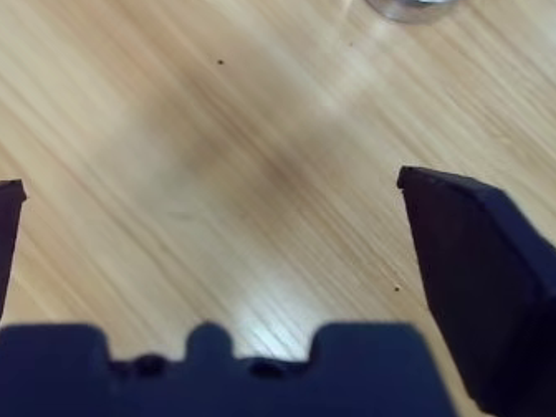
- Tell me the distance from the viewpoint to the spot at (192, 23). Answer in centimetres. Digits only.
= 28.0
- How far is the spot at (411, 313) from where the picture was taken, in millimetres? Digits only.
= 280
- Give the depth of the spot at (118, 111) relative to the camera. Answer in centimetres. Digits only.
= 27.0
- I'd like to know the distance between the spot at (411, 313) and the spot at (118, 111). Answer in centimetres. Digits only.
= 19.7
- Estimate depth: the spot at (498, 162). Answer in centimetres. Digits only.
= 29.4
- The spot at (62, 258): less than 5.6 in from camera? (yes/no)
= No.
